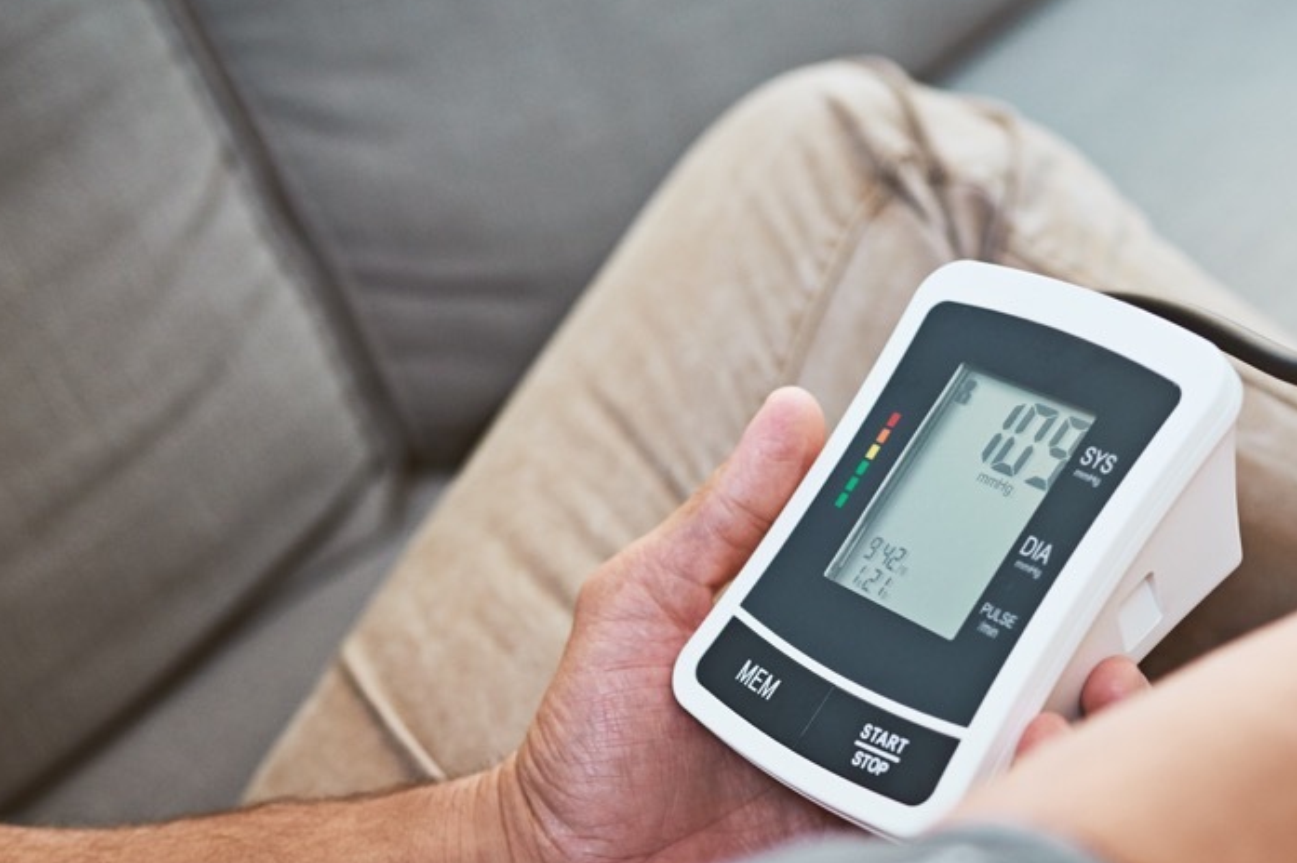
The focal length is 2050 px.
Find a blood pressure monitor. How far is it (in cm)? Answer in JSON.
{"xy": [970, 544], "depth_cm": 41.6}
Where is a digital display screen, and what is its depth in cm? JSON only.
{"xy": [957, 499], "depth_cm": 42.1}
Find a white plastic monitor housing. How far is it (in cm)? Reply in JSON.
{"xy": [1078, 601], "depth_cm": 39.5}
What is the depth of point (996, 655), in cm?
40.2
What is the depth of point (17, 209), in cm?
54.4
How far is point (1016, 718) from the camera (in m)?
0.398
